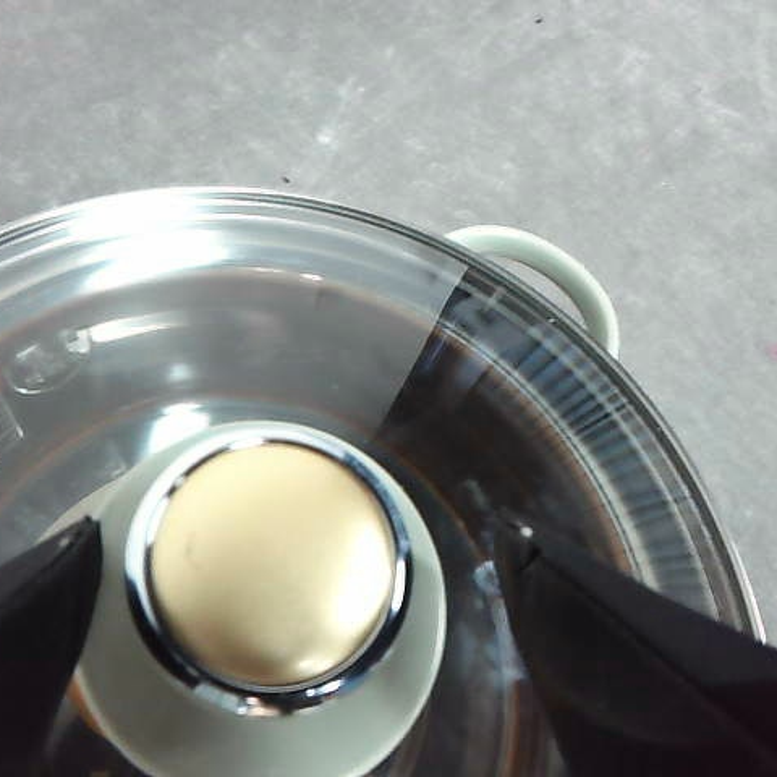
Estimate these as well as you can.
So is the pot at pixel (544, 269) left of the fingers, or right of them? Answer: The answer is right.
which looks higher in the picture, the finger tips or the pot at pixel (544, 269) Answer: In the picture, the pot at pixel (544, 269) appears higher than the finger tips.
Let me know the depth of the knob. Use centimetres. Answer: Around 11.8 centimeters.
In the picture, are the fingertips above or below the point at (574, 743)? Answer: The fingertips appear above the point at (574, 743) in the picture.
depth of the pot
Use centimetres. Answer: About 24.4 centimeters.
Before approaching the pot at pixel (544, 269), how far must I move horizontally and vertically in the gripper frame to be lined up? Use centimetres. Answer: Move 8.2 centimeters to the right and 2.4 centimeters up.
